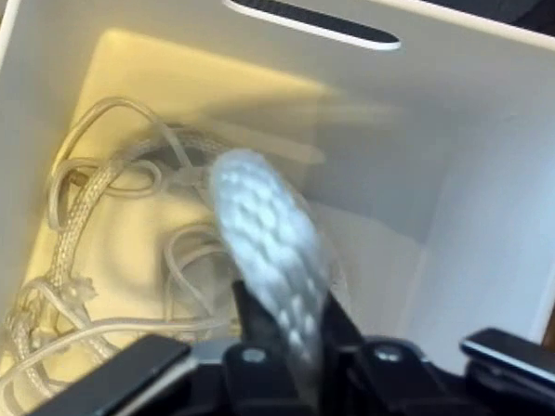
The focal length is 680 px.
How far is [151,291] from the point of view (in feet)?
1.549

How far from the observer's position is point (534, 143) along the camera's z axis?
41.1cm

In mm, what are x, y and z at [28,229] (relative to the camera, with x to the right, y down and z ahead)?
(-166, 14, 439)

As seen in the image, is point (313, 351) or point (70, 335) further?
point (70, 335)

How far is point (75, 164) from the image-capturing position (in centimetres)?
46.3

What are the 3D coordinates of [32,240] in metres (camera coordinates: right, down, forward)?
(-0.170, 0.022, 0.454)

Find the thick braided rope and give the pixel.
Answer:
(267, 233)

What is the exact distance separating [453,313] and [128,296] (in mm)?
214

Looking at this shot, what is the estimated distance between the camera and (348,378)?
0.137m

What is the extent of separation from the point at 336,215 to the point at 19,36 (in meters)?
0.253

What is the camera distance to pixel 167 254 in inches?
18.60

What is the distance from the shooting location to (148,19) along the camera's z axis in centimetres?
45.9

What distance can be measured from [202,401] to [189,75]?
39.3 centimetres

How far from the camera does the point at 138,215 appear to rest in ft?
1.558

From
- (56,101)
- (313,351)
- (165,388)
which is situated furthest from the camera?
(56,101)

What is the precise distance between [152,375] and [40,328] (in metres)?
0.371

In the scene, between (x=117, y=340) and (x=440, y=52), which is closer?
(x=440, y=52)

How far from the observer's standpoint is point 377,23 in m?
0.364
